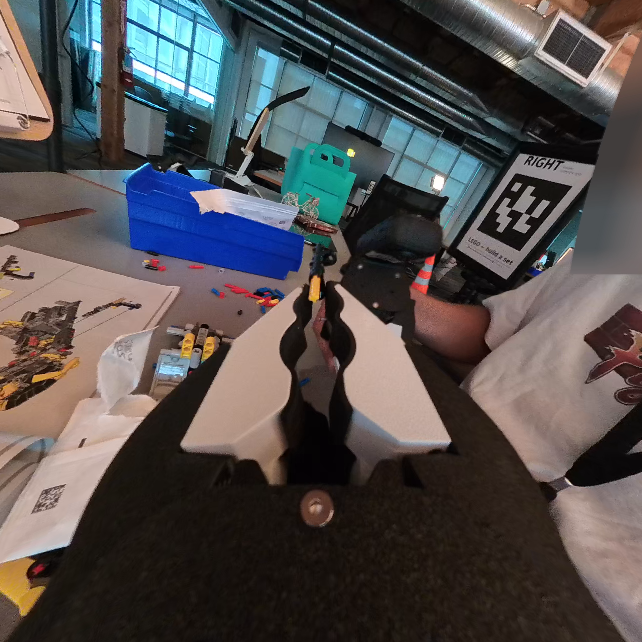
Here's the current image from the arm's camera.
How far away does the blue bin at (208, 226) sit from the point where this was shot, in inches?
17.5 inches, roughly.

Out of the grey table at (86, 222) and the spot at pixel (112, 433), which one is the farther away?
The grey table at (86, 222) is farther.

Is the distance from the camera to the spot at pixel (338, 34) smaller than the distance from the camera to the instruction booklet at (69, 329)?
Nope.

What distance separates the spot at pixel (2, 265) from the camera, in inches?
The depth is 11.6 inches.

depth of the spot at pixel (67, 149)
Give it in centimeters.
Approximately 326.1 centimeters.

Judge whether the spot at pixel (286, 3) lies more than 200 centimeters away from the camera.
Yep.

